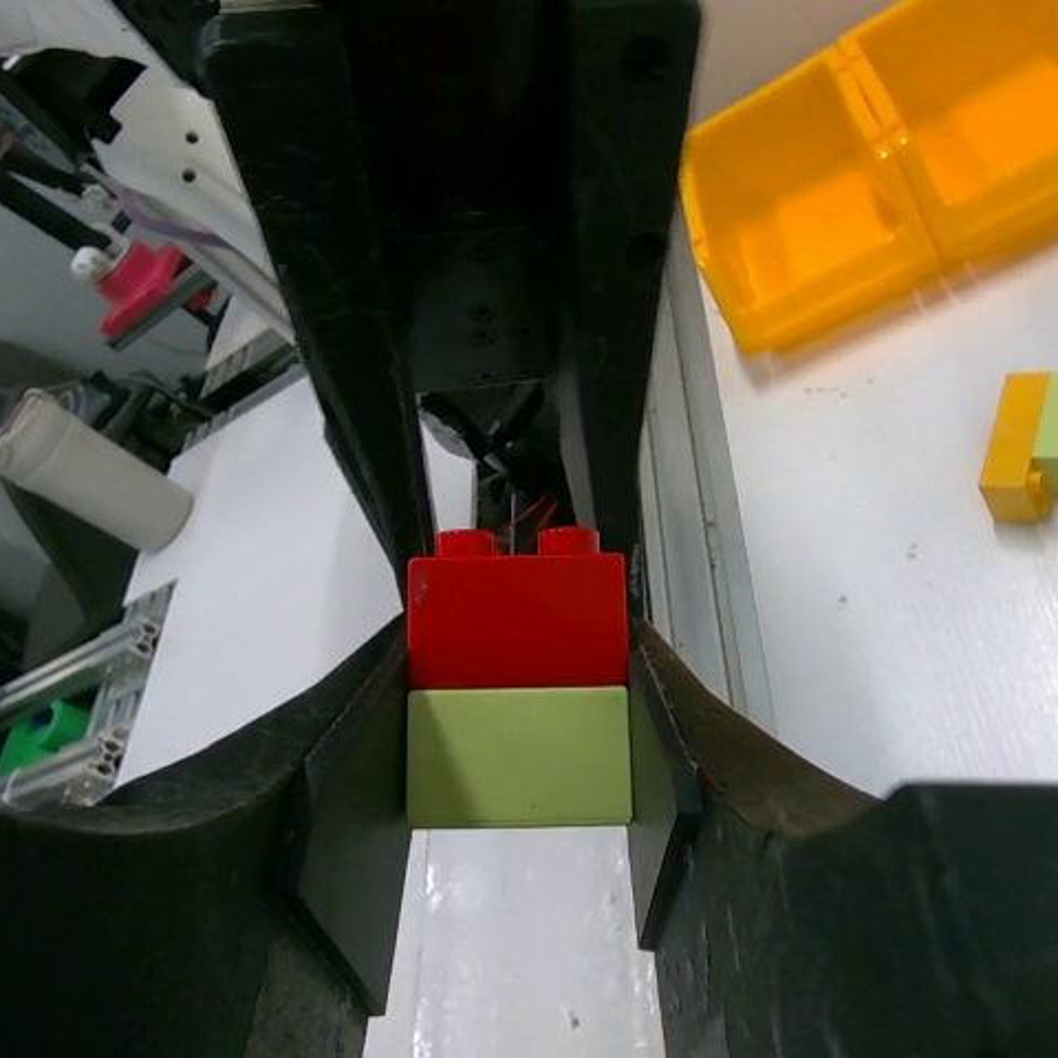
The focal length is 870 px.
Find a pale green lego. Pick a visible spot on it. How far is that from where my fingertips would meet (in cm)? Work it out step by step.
Where the fingertips would meet: at (522, 634), depth ≈ 14.9 cm
Pale green lego: at (497, 759), depth ≈ 12.0 cm
Ahead = object depth - fingertip depth = 12.0 - 14.9 = -2.9 cm
Right of the fingertips ≈ -0.2 cm
Down from the fingertips ≈ 1.4 cm
Straight-line distance = √(ahead² + right² + down²) = √((-2.9)² + (-0.2)² + 1.4²) = 3.2 cm
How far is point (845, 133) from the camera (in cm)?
58.0
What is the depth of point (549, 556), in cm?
12.7
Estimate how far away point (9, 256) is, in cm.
239.5
